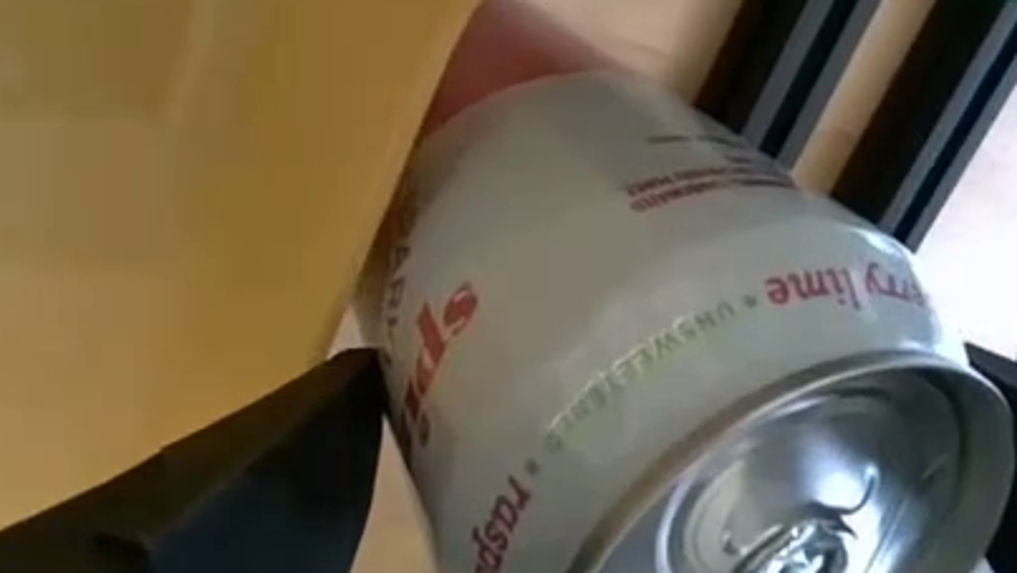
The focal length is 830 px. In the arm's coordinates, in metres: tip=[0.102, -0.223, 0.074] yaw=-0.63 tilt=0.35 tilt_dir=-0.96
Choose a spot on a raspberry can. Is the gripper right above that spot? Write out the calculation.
Raspberry can: pixel (702, 422)
Going straight down, the gripper lands at: (665, 397)
Gap right in the image ≈ -0.010 m (measured parallel to the ground, though from here the point appears right of the landing spot)
Gap up in the image ≈ 0.020 m (measured parallel to the ground, though from here the point appears below the landing spot)
Image right, in the arm's axes = (cos(yaw), sin(yaw)) = (cos(-0.63), sin(-0.63)) = (0.808, -0.589)
Image up, in the arm's axes = (-sin(yaw), cos(yaw)) = (0.589, 0.808)
Move = gap right × image right + gap up × image up = -0.010 × (0.808, -0.589) + 0.020 × (0.589, 0.808) = (0.004, 0.022) m
Target = tip + move = (0.102, -0.223) + (0.004, 0.022) = (0.106, -0.201) m
Length of the move = √(0.004² + 0.022²) = 0.022 m
Lined up (within 0.02 m)? 0.022 ≥ 0.02, so no
